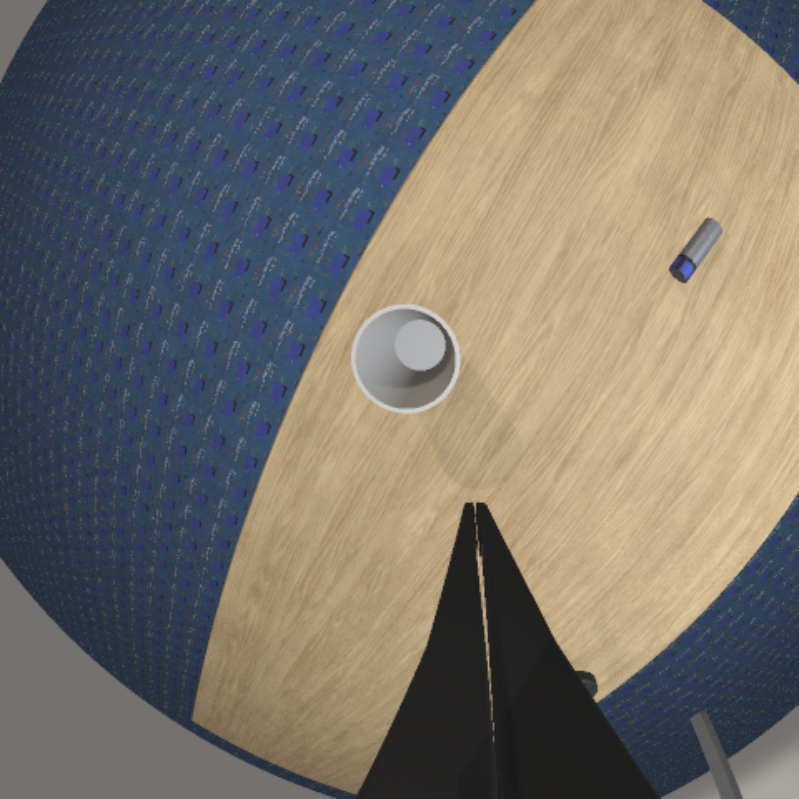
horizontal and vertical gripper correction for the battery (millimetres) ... right by 215, up by 98
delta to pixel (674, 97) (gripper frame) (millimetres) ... right by 222, up by 265, forward by 251
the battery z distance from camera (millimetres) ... 269
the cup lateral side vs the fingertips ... left
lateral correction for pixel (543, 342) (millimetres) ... right by 76
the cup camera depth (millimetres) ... 332
